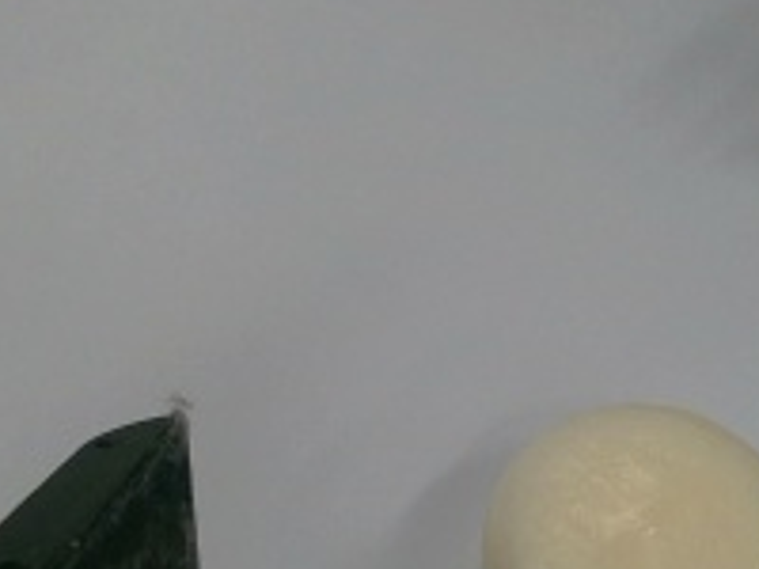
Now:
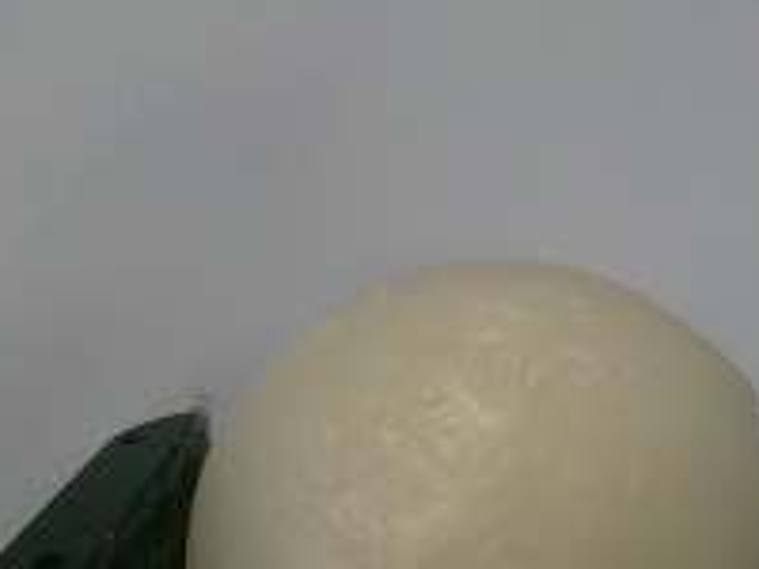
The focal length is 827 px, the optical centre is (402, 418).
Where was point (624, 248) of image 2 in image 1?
[705, 415]
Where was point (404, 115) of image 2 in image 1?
[556, 319]
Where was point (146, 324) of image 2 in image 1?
[384, 437]
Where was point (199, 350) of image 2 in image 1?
[419, 457]
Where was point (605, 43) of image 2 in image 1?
[692, 282]
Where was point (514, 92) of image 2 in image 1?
[630, 310]
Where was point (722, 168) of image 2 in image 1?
out of view
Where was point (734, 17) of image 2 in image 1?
out of view
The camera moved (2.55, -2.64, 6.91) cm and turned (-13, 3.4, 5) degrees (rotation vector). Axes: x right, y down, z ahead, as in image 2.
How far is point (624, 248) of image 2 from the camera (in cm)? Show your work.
Match in image 1: (705, 415)
Lens distortion: small
With the camera's turn undone = (705, 415) rotated by (13, -3.4, -5) degrees = (649, 201)
Shift in y = 201 - 248 = -47 px
Pixels from centre = 201 - 418 = -217 px
Depth = (focal length × move down - pixels from centre × move ahead) / shift = (827 × (-2.64) - (-217) × 6.91) / (-47) = (-2183.28 - (-1499.47)) / (-47) = -683.81 / (-47) = 14.5 cm
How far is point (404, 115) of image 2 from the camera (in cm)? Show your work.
Match in image 1: (556, 319)
Lens distortion: small
With the camera's turn undone = (556, 319) rotated by (13, -3.4, -5) degrees = (495, 110)
Shift in x = 495 - 404 = 91 px
Pixels from centre = 495 - 402 = 93 px
Depth = (focal length × move right - pixels from centre × move ahead) / shift = (827 × 2.55 - 93 × 6.91) / 91 = (2108.85 - 642.63) / 91 = 1466.22 / 91 = 16.1 cm
